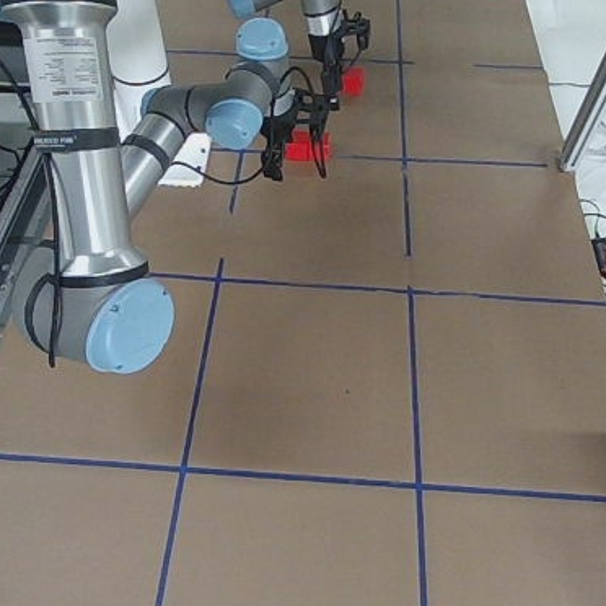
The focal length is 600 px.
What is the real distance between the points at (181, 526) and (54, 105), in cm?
66.6
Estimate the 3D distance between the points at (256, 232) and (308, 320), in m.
0.259
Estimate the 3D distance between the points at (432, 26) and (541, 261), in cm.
90.1
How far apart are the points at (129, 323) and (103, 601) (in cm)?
49.2
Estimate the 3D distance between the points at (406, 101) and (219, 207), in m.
0.606
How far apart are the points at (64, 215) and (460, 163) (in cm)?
105.5
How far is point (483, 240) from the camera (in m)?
1.318
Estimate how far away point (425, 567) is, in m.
0.935
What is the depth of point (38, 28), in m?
0.605
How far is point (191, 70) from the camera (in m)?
1.670
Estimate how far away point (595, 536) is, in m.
0.961
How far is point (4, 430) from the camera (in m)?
1.061
